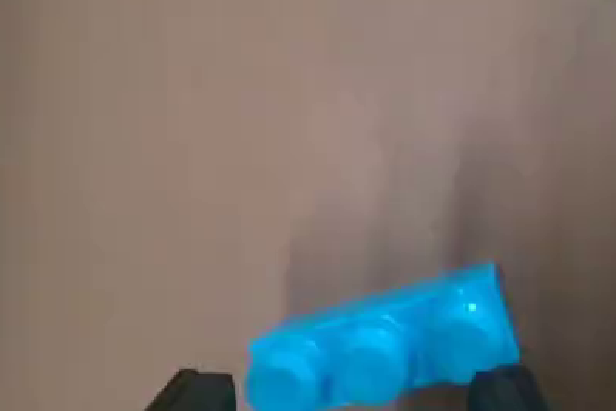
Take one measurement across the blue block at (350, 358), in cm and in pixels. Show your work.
Physical size ~ 9.2 cm
Endpoints: (246, 388), (508, 314)
Size in the image = sqrt((508 - 246)**2 + (388 - 314)**2) = 272 px
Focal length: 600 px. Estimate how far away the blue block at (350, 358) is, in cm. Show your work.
Distance = focal length * physical size / size in the image = 600 * 9.2 / 272 = 20.3 cm
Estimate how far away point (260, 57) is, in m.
0.259
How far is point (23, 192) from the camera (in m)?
0.280
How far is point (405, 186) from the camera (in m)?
0.249
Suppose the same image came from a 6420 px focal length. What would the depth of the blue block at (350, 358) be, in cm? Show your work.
Distance = focal length * physical size / size in the image = 6420 * 9.2 / 272 = 217.1 cm
